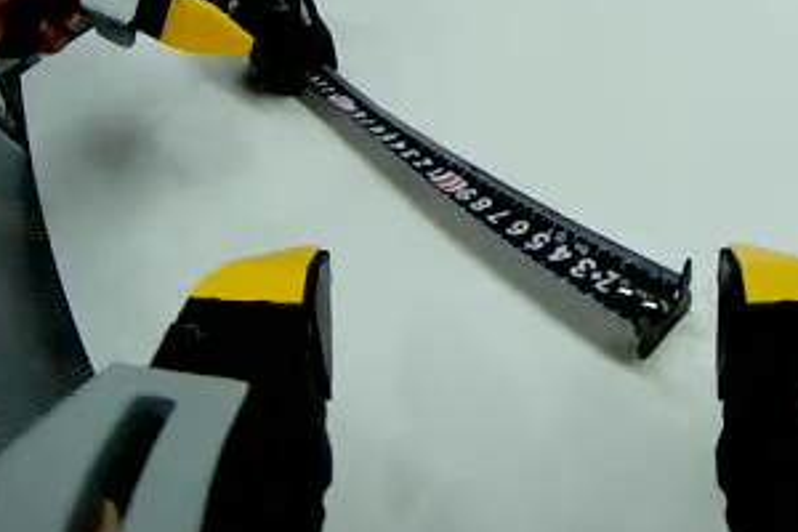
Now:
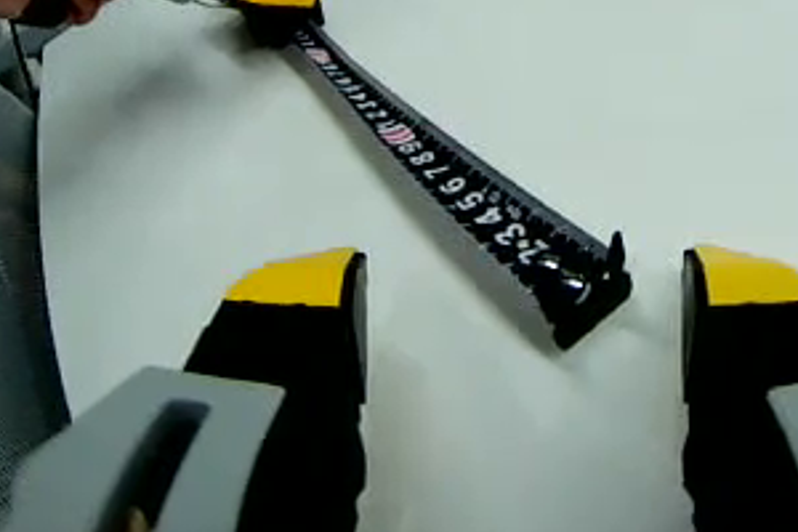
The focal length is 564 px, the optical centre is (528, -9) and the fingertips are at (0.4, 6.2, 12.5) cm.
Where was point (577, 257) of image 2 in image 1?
[647, 282]
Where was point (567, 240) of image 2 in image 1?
[637, 269]
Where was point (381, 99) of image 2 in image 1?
[423, 147]
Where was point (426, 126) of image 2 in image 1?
[477, 173]
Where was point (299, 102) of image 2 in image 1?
[329, 148]
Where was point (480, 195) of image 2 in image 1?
[546, 235]
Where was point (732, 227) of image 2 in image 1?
[761, 234]
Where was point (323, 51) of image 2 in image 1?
[346, 98]
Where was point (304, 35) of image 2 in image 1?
[322, 82]
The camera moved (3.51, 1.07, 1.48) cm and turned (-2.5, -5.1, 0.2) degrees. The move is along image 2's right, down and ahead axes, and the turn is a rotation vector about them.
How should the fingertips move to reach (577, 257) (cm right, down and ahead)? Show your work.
In image 1: (647, 282)
Lens distortion: too large to triangulate
Depth by eye ≈ 12.5 cm
Right of the camera ≈ 1.2 cm
Down from the camera ≈ 6.4 cm
Offset = (right, down, depth) - fingertips = (1.2, 6.4, 12.5) - (0.4, 6.2, 12.5) = (0.8, 0.2, 0.0) cm
Between the fingers? yes
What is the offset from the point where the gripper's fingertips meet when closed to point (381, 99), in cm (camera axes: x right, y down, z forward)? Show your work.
In image 1: (423, 147)
Lens distortion: small
Without the rotation = (423, 147) rotated by (2.5, 5.1, -0.2) degrees = (476, 119)
Disparity in x = 476 - 381 = 95 px
Pixels from centre = 476 - 528 = -52 px
Depth = (focal length * move right - pixels from centre * move ahead) / disparity = (564 * 3.51 - (-52) * 1.48) / 95 = (1979.64 - (-76.96)) / 95 = 2056.6 / 95 = 21.6 cm
Right of the camera ≈ -5.8 cm
Down from the camera ≈ 4.3 cm
Offset = (right, down, depth) - fingertips = (-5.8, 4.3, 21.6) - (0.4, 6.2, 12.5) = (-6.2, -1.9, 9.1) cm
Between the fingers? no
